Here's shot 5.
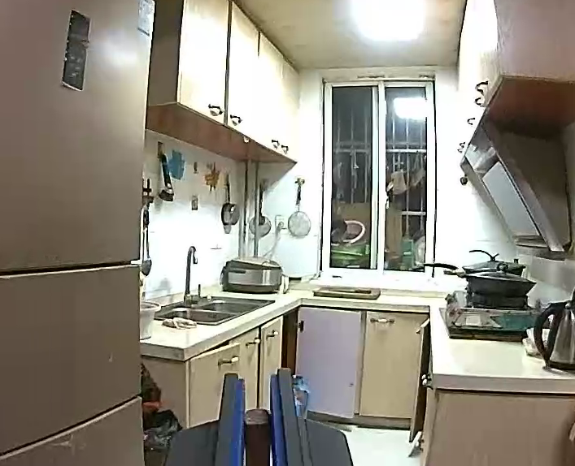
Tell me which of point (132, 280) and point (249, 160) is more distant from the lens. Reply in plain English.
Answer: Point (249, 160), it's more distant.
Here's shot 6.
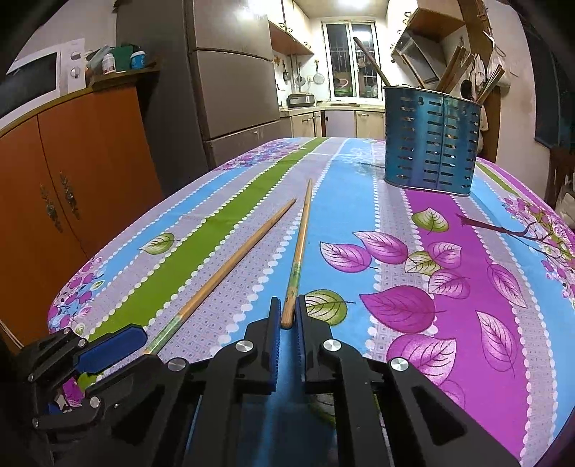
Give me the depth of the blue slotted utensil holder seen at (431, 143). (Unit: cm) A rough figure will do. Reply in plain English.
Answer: It's roughly 22 centimeters from the lens.
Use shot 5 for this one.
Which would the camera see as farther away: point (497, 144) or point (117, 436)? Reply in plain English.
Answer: Probably point (497, 144).
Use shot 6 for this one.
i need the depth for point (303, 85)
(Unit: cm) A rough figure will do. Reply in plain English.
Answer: 265 centimeters from the camera.
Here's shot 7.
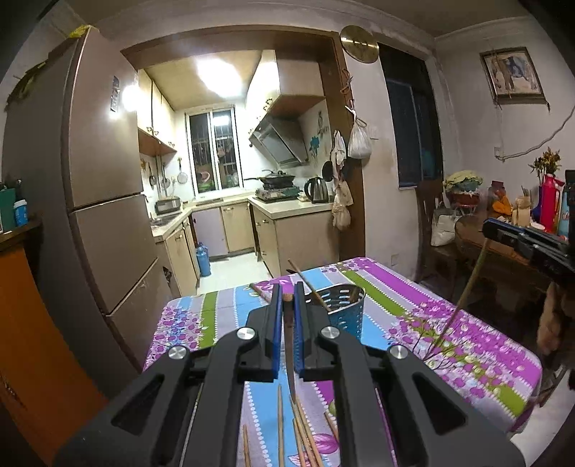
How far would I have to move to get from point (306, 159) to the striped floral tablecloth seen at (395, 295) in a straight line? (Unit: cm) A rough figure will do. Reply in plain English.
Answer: Just about 186 centimeters.
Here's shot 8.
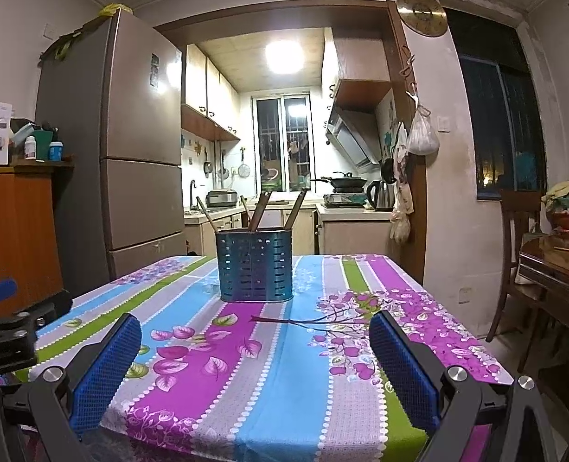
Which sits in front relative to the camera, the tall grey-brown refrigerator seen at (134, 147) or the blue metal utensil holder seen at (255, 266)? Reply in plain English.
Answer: Closer: the blue metal utensil holder
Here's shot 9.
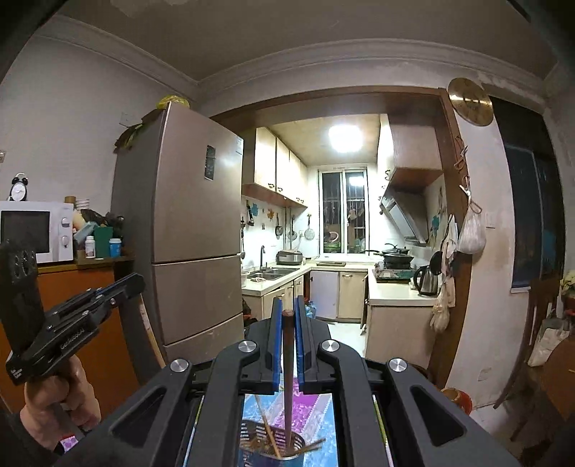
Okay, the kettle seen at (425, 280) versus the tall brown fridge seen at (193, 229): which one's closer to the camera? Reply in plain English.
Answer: The tall brown fridge, by the look of it.
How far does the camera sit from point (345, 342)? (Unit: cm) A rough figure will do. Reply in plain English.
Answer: 232 centimeters.
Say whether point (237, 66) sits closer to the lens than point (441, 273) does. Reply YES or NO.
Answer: NO
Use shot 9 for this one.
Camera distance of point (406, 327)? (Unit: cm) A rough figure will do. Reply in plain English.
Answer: I'd estimate 128 centimeters.
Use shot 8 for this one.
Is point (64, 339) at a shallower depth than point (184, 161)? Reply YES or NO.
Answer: YES
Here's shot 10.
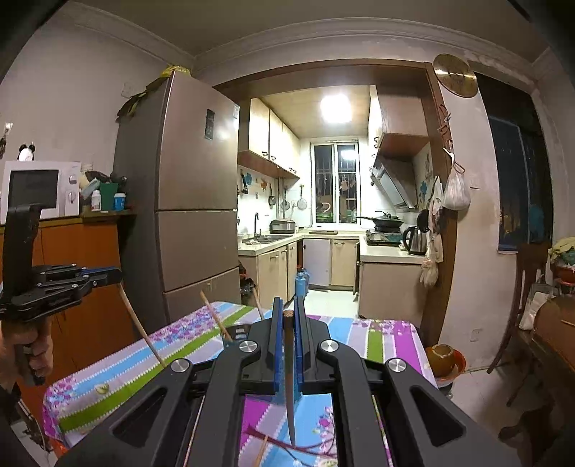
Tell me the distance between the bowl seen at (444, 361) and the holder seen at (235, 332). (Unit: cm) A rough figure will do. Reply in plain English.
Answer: 117 centimeters
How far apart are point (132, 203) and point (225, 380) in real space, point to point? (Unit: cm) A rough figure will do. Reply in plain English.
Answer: They're about 114 centimeters apart.
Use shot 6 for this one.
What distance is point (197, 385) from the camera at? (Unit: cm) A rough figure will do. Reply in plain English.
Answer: About 6 centimeters.
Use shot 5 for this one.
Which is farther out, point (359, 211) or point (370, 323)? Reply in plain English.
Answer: It would be point (359, 211).
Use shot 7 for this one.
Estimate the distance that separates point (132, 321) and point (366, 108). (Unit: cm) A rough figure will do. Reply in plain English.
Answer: Just about 176 centimeters.
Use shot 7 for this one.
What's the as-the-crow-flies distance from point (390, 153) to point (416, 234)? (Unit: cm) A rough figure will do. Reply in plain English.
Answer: Somewhere around 74 centimeters.
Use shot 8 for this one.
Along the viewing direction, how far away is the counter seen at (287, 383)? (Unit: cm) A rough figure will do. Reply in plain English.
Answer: Approximately 29 centimeters.
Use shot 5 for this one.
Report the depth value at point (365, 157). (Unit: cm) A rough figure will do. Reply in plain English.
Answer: I'd estimate 347 centimeters.
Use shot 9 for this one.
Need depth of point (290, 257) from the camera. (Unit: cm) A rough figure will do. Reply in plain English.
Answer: Depth: 315 centimeters.
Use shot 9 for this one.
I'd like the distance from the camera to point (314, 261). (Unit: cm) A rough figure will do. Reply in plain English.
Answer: It's 331 centimeters away.
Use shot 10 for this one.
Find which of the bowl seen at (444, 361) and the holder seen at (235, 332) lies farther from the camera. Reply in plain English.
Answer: Probably the bowl.
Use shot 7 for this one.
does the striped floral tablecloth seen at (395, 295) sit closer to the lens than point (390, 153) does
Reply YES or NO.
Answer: YES
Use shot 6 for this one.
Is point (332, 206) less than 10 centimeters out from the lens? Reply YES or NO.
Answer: NO
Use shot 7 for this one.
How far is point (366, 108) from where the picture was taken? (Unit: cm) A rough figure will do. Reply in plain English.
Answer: Approximately 127 centimeters.
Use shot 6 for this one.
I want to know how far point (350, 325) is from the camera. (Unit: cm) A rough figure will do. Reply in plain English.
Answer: Somewhere near 12 centimeters.
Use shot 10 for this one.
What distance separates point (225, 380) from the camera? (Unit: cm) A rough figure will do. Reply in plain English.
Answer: 6 centimeters.
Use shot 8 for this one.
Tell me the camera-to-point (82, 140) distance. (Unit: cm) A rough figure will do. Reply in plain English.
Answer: It's roughly 89 centimeters from the lens.
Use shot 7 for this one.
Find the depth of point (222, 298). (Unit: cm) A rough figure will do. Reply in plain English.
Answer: Looks like 67 centimeters.
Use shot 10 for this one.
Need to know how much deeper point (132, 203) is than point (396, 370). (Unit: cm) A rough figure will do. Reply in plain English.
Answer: Estimated 83 centimeters.
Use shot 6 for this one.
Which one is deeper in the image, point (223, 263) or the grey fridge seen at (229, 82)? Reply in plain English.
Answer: The grey fridge seen at (229, 82) is the more distant one.
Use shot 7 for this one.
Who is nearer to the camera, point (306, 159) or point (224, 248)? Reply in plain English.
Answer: Point (306, 159) sits closer.
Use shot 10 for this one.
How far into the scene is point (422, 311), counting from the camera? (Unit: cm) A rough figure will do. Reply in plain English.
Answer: 138 centimeters, roughly.
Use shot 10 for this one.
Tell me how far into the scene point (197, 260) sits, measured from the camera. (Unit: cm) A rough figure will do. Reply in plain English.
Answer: That's 101 centimeters.
